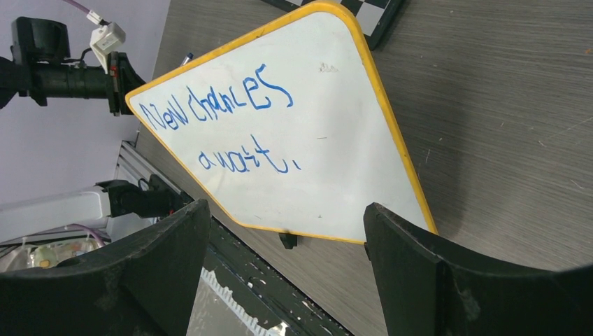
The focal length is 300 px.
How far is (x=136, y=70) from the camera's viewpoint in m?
0.815

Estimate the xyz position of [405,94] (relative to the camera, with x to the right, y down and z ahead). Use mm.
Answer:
(146, -100, 389)

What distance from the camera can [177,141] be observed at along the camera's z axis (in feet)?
1.377

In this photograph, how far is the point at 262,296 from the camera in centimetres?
52.9

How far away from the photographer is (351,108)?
0.781ft

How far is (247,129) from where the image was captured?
12.67 inches

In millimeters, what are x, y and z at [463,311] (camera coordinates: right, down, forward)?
(37, 31, 66)

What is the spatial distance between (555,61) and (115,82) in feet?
1.980

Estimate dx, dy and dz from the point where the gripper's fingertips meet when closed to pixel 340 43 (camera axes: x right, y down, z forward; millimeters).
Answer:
(35, -103, 52)

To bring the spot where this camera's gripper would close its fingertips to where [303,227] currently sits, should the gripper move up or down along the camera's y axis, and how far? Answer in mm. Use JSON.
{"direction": "down", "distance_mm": 61}

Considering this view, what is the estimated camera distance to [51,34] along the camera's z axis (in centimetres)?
47.3

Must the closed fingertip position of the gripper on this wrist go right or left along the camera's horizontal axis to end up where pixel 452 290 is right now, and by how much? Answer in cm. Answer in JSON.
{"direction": "right", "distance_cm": 4.0}

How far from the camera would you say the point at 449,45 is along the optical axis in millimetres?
358

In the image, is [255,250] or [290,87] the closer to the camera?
[290,87]

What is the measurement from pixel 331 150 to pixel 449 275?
8.58 inches

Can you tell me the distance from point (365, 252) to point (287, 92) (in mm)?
260

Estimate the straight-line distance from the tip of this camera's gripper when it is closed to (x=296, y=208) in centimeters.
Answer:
25.1

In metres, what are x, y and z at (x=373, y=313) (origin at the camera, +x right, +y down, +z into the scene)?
(0.108, 0.192, 0.407)

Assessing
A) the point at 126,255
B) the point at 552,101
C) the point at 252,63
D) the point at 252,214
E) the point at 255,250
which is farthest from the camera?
the point at 255,250

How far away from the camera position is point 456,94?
352mm

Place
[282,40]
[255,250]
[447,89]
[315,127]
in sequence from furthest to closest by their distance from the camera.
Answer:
[255,250] > [447,89] > [315,127] > [282,40]

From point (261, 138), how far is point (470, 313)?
27.5 cm

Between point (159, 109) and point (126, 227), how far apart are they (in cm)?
60.7

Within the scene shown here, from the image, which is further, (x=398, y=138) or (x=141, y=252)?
(x=398, y=138)

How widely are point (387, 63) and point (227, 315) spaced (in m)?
0.521

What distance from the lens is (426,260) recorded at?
83 mm

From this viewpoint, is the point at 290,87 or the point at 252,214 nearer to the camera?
the point at 290,87
